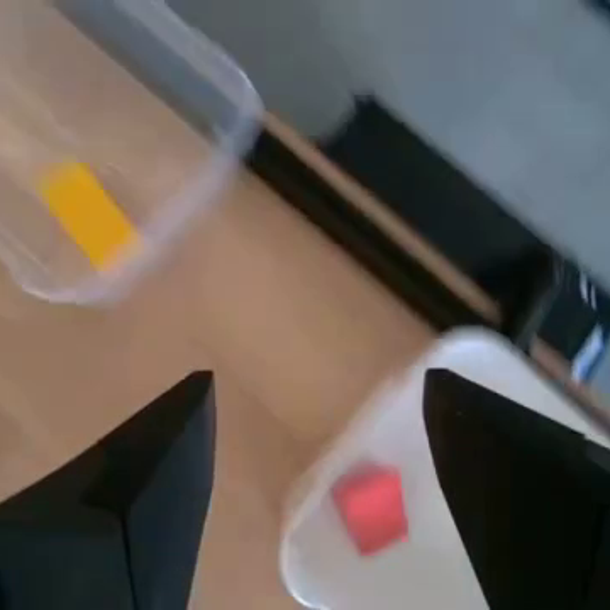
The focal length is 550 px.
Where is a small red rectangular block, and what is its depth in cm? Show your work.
Location: (370, 500)
Opposite edges: (357, 467), (391, 544)
Span in pixels = √((391 − 357)² + (544 − 467)²) = 84 px
Actual span ≈ 4.6 cm
Depth = focal length × actual span ÷ span in pixels = 550 × 4.6 ÷ 84 = 30.1 cm
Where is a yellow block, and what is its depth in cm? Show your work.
Location: (94, 221)
Opposite edges: (53, 168), (120, 254)
Span in pixels = √((120 − 53)² + (254 − 168)²) = 109 px
Actual span ≈ 6.3 cm
Depth = focal length × actual span ÷ span in pixels = 550 × 6.3 ÷ 109 = 31.8 cm
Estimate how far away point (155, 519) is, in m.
0.070
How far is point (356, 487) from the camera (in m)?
0.304
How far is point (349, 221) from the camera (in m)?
0.327
